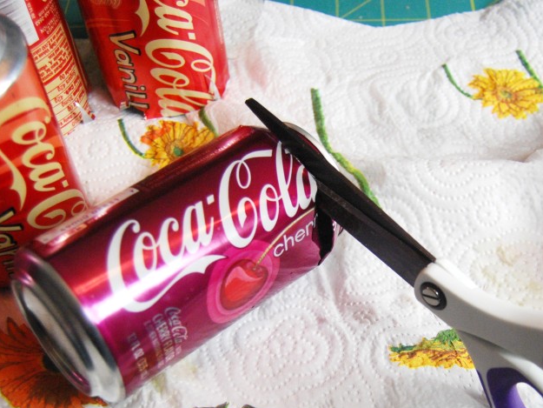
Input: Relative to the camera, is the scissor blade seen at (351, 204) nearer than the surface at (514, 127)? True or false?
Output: true
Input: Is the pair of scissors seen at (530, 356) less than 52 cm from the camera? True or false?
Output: true
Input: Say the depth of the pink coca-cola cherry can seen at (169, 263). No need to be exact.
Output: approximately 35 cm
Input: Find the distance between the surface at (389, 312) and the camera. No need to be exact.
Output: approximately 40 cm
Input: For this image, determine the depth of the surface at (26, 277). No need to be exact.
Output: approximately 33 cm
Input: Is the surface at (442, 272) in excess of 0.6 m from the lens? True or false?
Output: false
